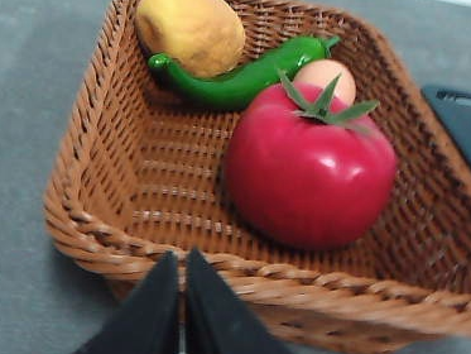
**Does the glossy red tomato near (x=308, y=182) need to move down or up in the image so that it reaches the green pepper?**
up

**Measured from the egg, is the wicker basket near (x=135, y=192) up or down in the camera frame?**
down

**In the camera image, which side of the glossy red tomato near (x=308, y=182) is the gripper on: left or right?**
left

